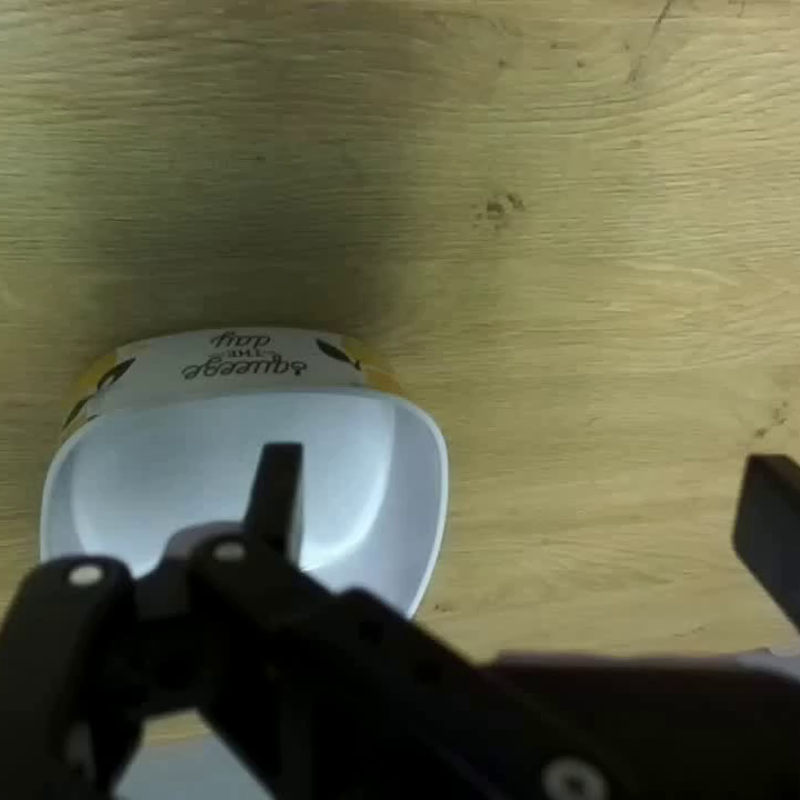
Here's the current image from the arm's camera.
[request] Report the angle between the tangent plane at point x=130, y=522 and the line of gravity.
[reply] 89°
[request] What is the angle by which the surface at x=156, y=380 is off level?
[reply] 84°
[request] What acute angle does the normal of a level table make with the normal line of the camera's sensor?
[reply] 38°
